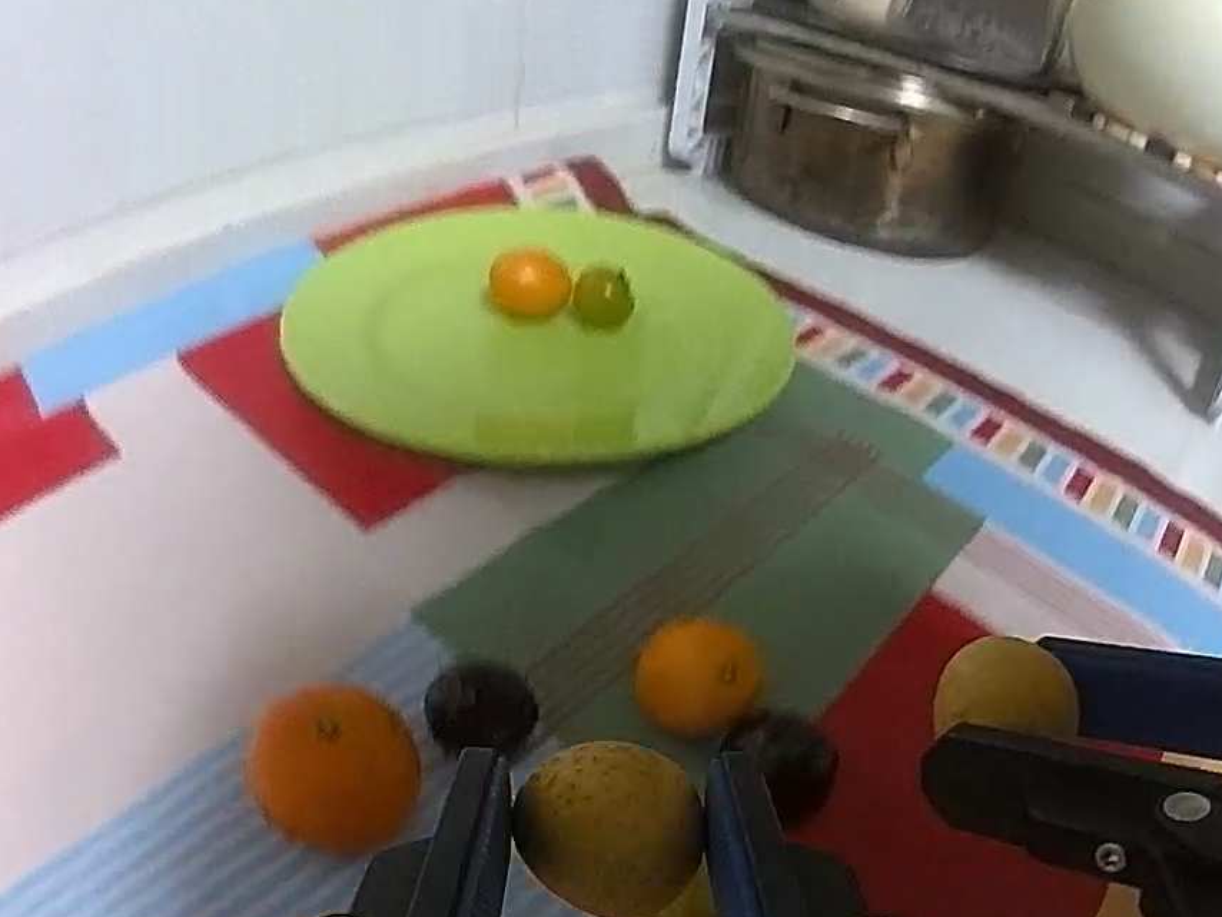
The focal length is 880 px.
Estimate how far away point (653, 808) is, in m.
0.113
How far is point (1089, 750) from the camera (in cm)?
12.1
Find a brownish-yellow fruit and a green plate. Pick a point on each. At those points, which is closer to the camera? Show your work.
Brownish-yellow fruit: at (604, 819), depth ≈ 11.1 cm
Green plate: at (398, 341), depth ≈ 36.0 cm
Comparison: 11.1 < 36.0
Closer: brownish-yellow fruit
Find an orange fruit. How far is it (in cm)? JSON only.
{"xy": [334, 754], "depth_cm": 18.5}
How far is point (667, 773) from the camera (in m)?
0.118
